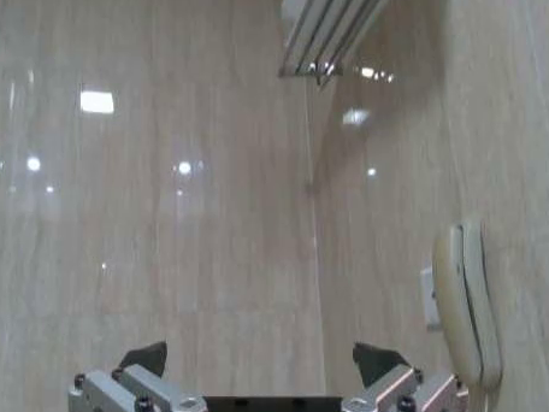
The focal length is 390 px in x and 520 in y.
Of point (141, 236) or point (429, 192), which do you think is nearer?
point (429, 192)

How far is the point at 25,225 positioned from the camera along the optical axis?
1123 millimetres

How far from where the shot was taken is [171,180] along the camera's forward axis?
1290 millimetres

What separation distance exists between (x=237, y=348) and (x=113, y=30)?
90.8 centimetres

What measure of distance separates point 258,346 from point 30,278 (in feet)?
2.358

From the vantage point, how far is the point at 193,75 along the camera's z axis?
4.513 feet

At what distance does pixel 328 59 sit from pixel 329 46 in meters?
0.059

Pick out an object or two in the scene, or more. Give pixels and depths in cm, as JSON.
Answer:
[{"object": "phone", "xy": [466, 301], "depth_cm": 68.0}]

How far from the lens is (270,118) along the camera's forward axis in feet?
4.743

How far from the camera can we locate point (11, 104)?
116.4 centimetres

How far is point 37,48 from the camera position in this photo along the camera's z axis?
3.993 ft

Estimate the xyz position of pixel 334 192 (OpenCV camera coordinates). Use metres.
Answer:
(0.189, -0.033, 1.283)

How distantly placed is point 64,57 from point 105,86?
147mm

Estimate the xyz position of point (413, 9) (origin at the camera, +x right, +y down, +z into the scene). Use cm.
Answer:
(31.4, -33.6, 92.9)

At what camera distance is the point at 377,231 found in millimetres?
1041

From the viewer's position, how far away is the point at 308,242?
4.592 feet

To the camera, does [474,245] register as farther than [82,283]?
No
